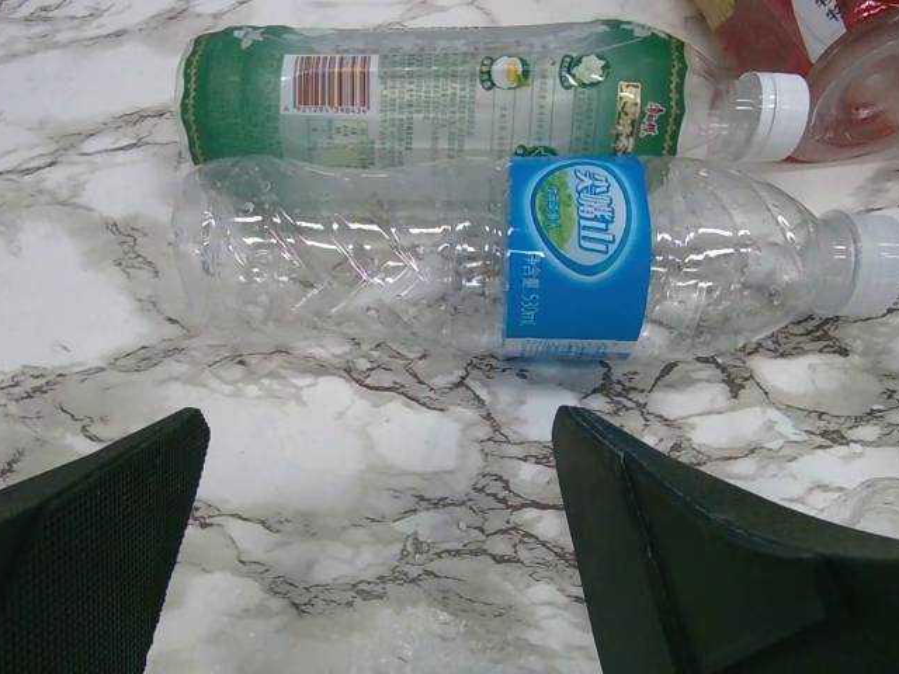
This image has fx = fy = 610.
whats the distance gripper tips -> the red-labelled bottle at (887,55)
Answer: 21.8 cm
